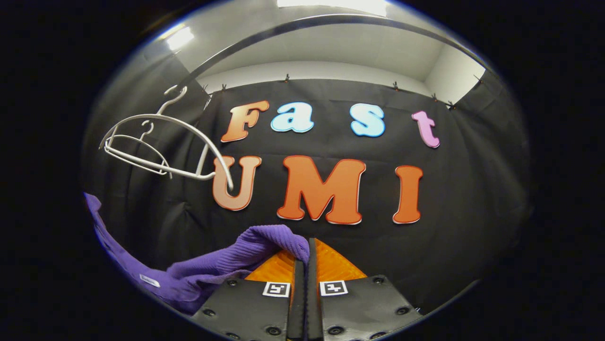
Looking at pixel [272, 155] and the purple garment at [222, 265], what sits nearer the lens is the purple garment at [222, 265].
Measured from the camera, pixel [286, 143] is 74.7 centimeters away.
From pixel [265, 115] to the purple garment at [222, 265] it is 87.9 centimeters.
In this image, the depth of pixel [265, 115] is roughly 82.1 centimeters.
